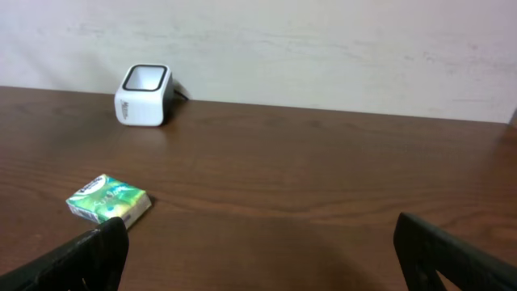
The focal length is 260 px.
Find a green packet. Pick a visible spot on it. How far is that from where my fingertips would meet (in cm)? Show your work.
Where the fingertips would meet: at (255, 240), depth ≈ 9.5 cm
Green packet: at (108, 199), depth ≈ 28.7 cm
Forward = object depth − fingertip depth = 28.7 − 9.5 = 19.2 cm
Right of the fingertips ≈ -16.3 cm
Down from the fingertips ≈ 2.6 cm
Total distance = √(forward² + right² + down²) = √(19.2² + (-16.3)² + 2.6²) = 25.3 cm
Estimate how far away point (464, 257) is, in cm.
6.5
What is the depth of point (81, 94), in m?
0.610
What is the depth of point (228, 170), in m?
0.392
